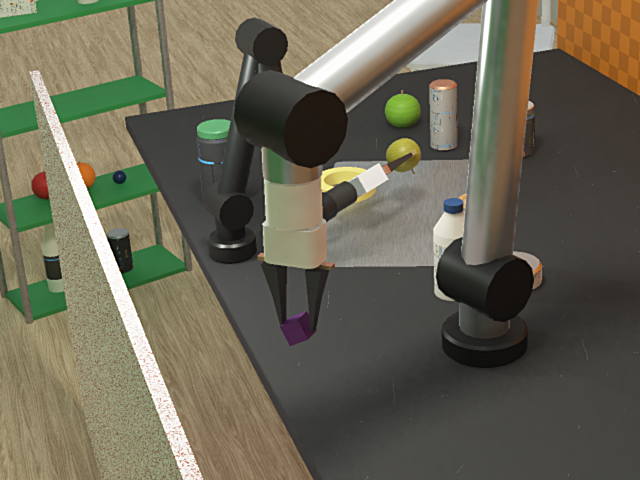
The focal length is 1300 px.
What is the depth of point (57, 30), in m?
6.192
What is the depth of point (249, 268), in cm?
214.1
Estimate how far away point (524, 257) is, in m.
2.045
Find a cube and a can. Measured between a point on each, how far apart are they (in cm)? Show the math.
Cube: pixel (297, 328), depth ≈ 161.8 cm
Can: pixel (443, 115), depth ≈ 251.2 cm
Difference across the image ≈ 44.2 cm
Depth difference = 251.2 - 161.8 = 89.4 cm
Total distance = sqrt(difference across the image^2 + depth difference^2) = sqrt(44.2^2 + 89.4^2) = 99.7 cm
